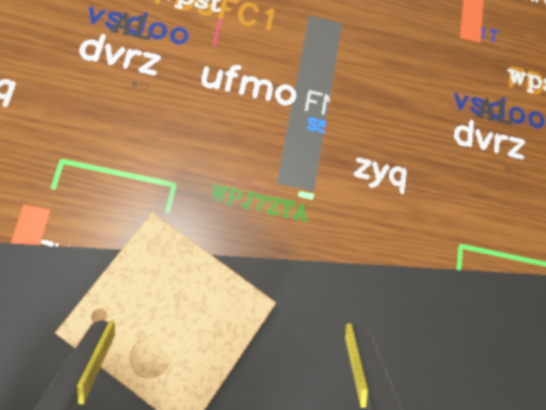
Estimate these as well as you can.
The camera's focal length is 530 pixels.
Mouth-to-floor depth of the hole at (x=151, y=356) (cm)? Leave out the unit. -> 0.3
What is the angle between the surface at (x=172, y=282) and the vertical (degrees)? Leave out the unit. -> 90
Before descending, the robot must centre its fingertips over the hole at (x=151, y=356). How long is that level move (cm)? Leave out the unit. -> 4.5
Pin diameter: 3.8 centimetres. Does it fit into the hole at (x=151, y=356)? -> No
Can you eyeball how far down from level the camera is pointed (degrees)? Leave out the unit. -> 77
